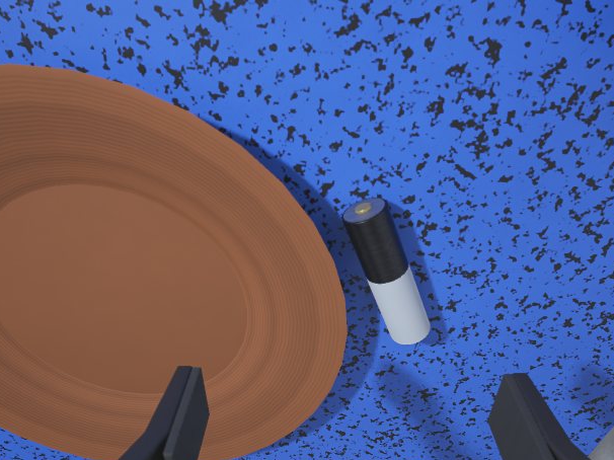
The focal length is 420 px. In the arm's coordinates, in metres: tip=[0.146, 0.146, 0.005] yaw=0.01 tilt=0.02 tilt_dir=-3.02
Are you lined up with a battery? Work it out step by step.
Battery: at (386, 269)
Spot straight below the gripper: (344, 258)
Error right in the picture ≈ 0.015 m
Error up in the picture ≈ 0.008 m (measured in the arm's xy plane; from this camera angle, the point appears below the landing spot)
Picture right, in the arm's axes = (cos(yaw), sin(yaw)) = (cos(0.01), sin(0.01)) = (1.000, 0.010)
Picture up, in the arm's axes = (-sin(yaw), cos(yaw)) = (-0.010, 1.000)
Move = error right × picture right + error up × picture up = 0.015 × (1.000, 0.010) + 0.008 × (-0.010, 1.000) = (0.015, 0.008) m
Target = tip + move = (0.146, 0.146) + (0.015, 0.008) = (0.161, 0.154) m
Distance to move = √(0.015² + 0.008²) = 0.017 m
Lined up (within 0.02 m)? 0.017 < 0.02, so yes
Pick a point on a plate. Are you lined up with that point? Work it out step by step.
Plate: at (145, 272)
Spot straight below the gripper: (344, 258)
Error right in the picture ≈ -0.087 m
Error up in the picture ≈ -0.008 m
Picture right, in the arm's axes = (cos(yaw), sin(yaw)) = (cos(0.01), sin(0.01)) = (1.000, 0.010)
Picture up, in the arm's axes = (-sin(yaw), cos(yaw)) = (-0.010, 1.000)
Move = error right × picture right + error up × picture up = -0.087 × (1.000, 0.010) + (-0.008) × (-0.010, 1.000) = (-0.087, -0.009) m
Target = tip + move = (0.146, 0.146) + (-0.087, -0.009) = (0.059, 0.137) m
Distance to move = √((-0.087)² + (-0.009)²) = 0.087 m
Lined up (within 0.02 m)? 0.087 ≥ 0.02, so no
